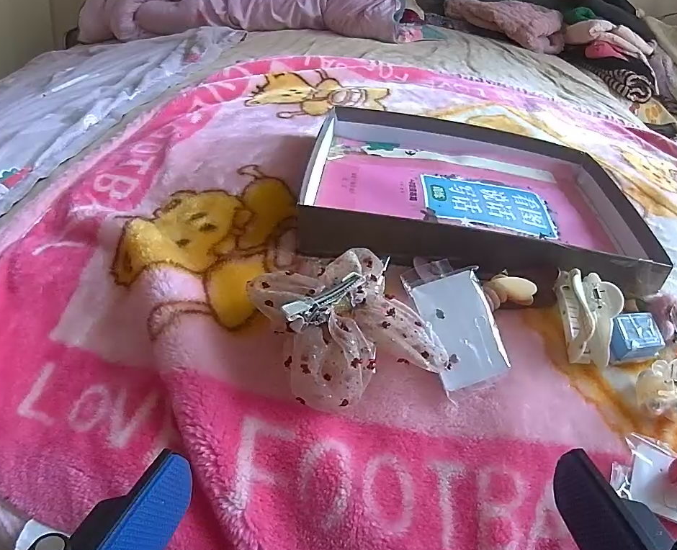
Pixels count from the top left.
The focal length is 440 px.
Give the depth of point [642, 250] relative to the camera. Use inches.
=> 13.2 in
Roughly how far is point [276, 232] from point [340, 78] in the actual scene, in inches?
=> 18.8 in
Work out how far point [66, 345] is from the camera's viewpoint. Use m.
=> 0.251 m
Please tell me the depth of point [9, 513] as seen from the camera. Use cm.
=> 17.1 cm
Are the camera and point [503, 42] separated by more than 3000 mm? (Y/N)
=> N
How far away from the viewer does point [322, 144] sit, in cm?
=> 40.5 cm
